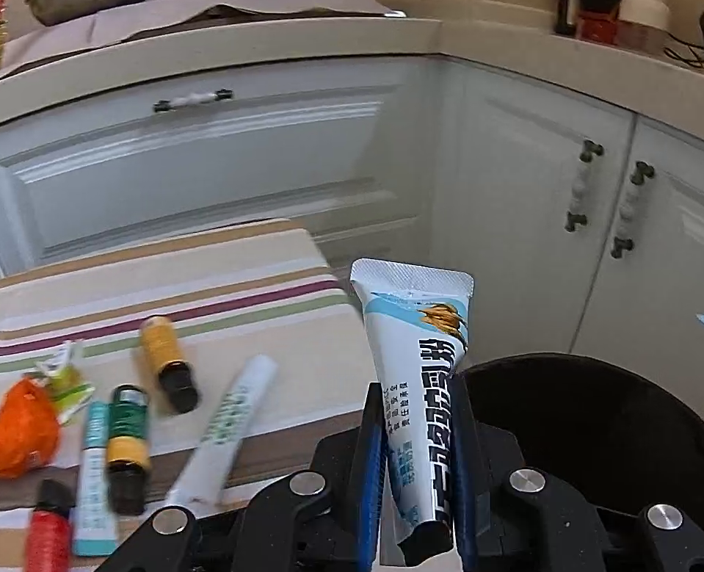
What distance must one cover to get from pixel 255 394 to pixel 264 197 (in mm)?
551

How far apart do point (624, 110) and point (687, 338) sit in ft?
0.88

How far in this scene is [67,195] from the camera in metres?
0.60

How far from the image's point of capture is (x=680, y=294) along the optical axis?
39.4cm

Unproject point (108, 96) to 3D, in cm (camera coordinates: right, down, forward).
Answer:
(-36.2, -26.8, 54.2)

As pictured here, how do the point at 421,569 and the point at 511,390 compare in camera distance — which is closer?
the point at 421,569

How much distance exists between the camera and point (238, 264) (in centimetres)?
36.6

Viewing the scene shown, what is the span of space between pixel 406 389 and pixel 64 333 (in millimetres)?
304

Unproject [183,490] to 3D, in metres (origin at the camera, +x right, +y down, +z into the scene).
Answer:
(-0.084, 0.096, 0.190)

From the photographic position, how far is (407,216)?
86.8 cm

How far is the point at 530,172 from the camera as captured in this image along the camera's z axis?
1.926 ft

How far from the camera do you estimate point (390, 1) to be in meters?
1.02

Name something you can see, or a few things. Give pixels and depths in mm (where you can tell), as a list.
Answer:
- white stick pack (226, 431): 215 mm
- red small bottle (46, 556)
- teal sachet (94, 475): 188 mm
- black bin (630, 438): 335 mm
- orange crumpled wrapper (20, 431)

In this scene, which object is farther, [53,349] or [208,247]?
[208,247]

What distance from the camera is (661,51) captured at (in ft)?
2.15

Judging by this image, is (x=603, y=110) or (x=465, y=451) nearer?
(x=465, y=451)

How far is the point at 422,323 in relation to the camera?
125mm

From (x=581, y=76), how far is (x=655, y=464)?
16.56 inches
